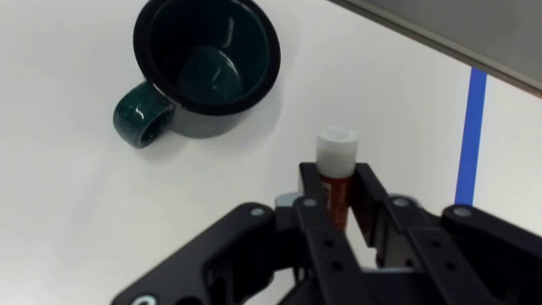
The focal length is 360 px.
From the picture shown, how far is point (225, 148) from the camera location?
0.333m

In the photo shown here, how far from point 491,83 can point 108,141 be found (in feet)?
1.396

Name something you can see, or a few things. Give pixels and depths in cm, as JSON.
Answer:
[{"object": "marker", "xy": [337, 196], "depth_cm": 16.2}]

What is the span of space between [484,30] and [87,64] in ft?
4.463

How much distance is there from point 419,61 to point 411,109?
0.197 feet

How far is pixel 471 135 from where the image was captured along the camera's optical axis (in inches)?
16.22

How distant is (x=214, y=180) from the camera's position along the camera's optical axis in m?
0.324

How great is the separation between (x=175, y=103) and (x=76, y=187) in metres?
0.121

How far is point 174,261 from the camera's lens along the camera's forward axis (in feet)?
0.318

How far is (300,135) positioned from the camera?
356 mm

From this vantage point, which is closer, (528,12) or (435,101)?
(435,101)

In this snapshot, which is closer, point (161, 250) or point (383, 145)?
point (161, 250)

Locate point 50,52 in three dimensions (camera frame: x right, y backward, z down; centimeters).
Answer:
(-18.9, -30.9, -8.6)

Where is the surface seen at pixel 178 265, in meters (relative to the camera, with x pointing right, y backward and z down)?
(-0.024, -0.095, 0.029)

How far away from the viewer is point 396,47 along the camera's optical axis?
0.411m

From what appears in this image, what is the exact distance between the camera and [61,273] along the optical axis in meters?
0.278

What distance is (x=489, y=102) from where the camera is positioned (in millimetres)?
429

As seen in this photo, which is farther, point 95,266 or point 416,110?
point 416,110
